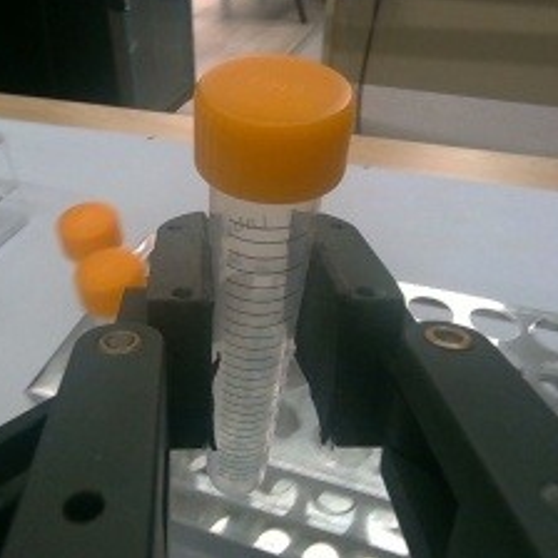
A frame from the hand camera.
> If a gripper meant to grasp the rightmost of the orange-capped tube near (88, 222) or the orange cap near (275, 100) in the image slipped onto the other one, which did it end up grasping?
the orange-capped tube
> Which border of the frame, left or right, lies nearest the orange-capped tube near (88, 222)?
left
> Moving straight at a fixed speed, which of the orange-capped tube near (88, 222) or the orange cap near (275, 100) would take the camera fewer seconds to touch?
the orange cap
